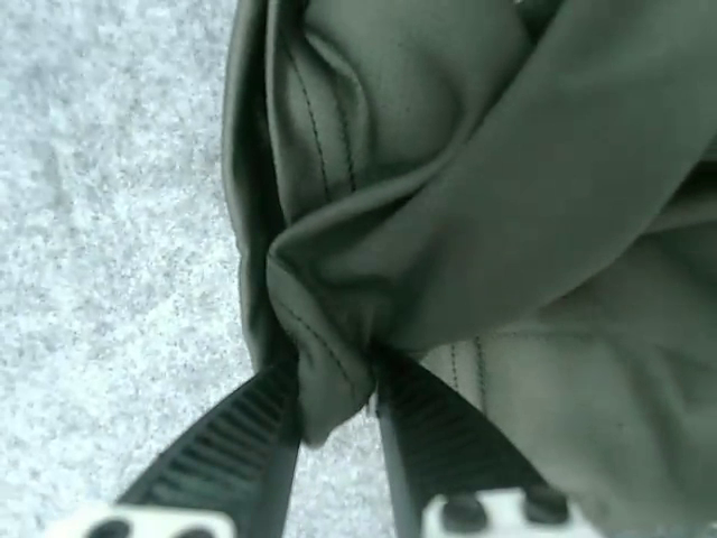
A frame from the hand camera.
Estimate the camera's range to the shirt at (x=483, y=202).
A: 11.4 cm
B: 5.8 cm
A: 11.4 cm
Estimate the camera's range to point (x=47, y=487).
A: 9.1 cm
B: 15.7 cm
B: 15.7 cm
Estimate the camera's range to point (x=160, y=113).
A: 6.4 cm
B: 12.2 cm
B: 12.2 cm
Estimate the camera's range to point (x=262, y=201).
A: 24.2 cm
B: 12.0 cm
B: 12.0 cm
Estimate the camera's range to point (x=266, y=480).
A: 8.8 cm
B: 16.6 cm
A: 8.8 cm
